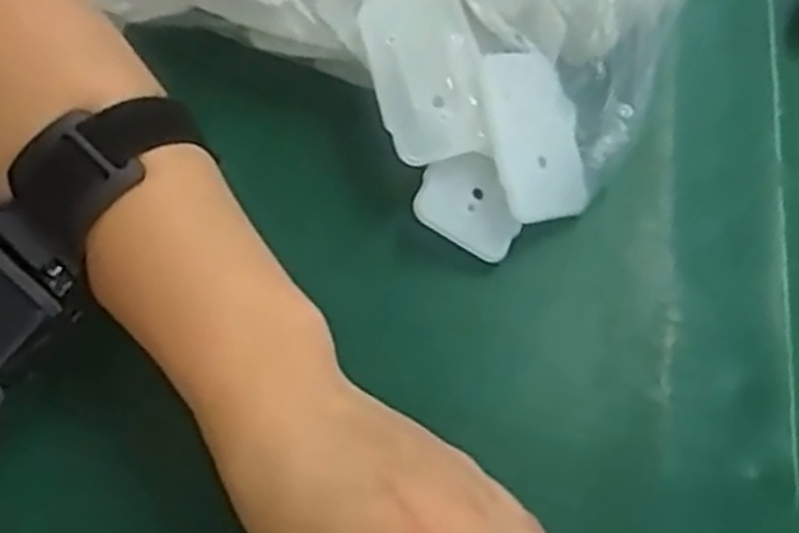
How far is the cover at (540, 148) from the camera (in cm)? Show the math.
Edges: (519, 53), (549, 220)
True size ≈ 6.9 cm
Size in pixels = sqrt((549 - 519)^2 + (220 - 53)^2) = 170 px
Focal length ≈ 880 px
Distance = focal length * true size / size in pixels = 880 * 6.9 / 170 = 35.7 cm
